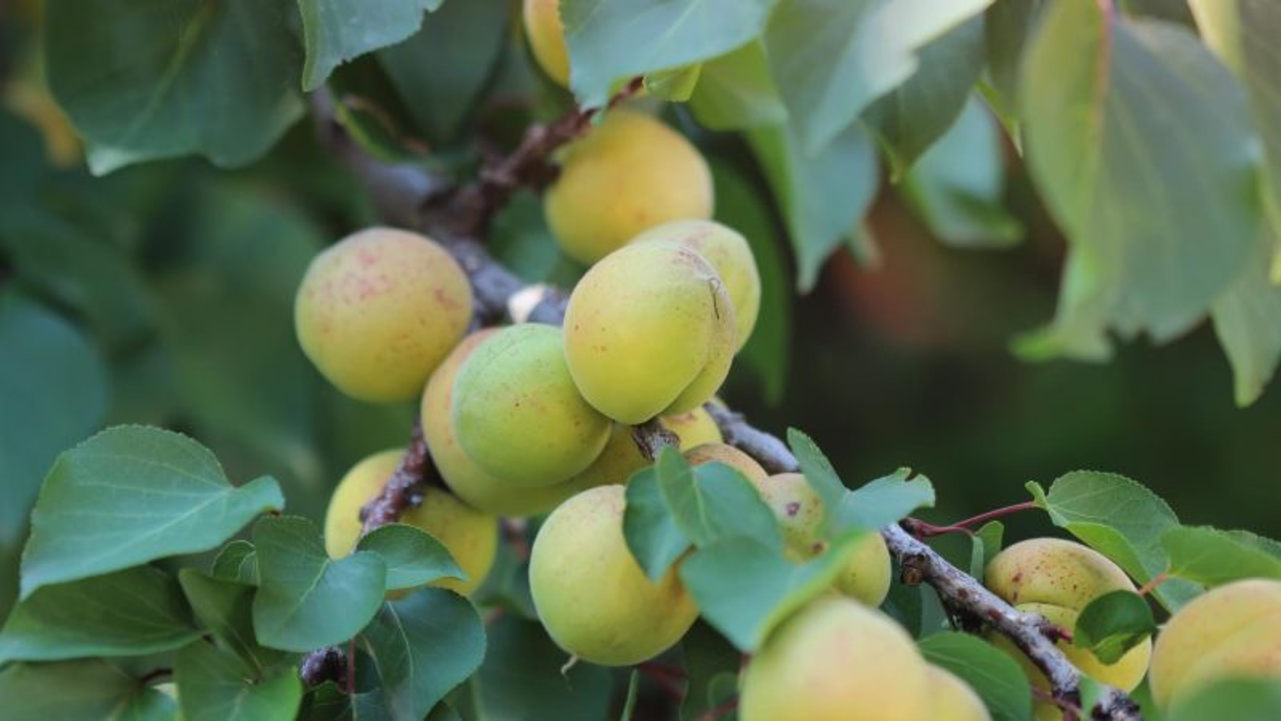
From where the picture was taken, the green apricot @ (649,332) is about 48.3 cm away.
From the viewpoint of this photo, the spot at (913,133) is 54.1 cm away.
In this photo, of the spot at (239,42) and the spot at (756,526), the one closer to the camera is the spot at (756,526).
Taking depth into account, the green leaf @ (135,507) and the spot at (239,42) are 17.7 cm apart.
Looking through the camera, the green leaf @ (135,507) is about 48.5 cm away.
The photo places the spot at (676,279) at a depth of 48.5 cm.
